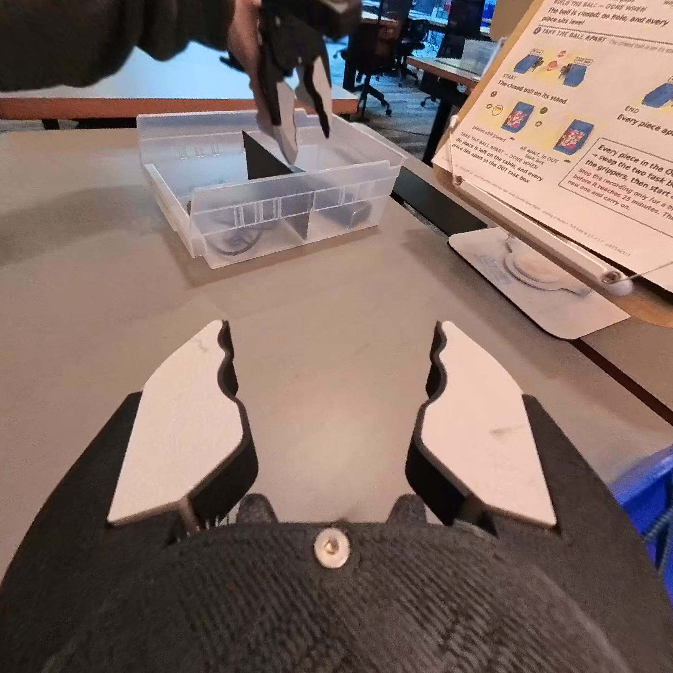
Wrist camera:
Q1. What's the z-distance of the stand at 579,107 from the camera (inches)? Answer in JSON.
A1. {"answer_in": 11.5}

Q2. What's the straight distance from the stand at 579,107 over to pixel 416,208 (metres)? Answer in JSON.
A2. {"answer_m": 0.259}

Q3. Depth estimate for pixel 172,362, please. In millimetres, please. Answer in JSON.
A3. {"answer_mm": 96}

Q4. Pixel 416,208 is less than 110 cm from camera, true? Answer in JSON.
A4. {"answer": true}

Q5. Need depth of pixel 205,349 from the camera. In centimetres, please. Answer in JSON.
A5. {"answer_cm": 10.3}

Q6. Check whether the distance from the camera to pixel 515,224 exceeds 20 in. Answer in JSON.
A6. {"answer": false}

